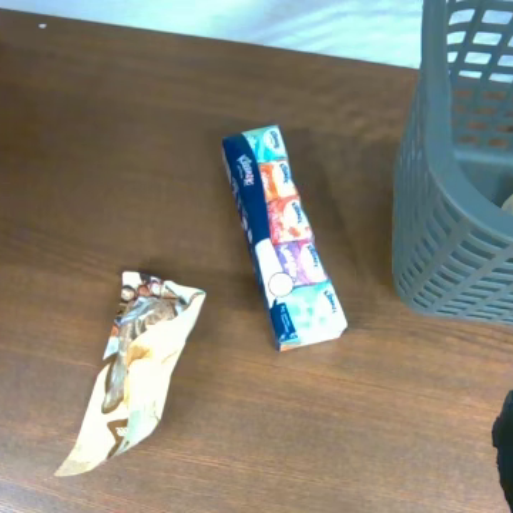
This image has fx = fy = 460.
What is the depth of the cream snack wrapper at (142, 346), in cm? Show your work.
Physical size ≈ 18.2 cm
Opposite edges: (104, 461), (165, 281)
Size in pixels = √((165 - 104)² + (461 - 281)²) = 190 px
Distance from the camera = focal length · physical size / size in pixels = 460 · 18.2 / 190 = 44.1 cm
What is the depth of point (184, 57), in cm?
70.1
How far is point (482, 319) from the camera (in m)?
0.495
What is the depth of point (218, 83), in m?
0.679
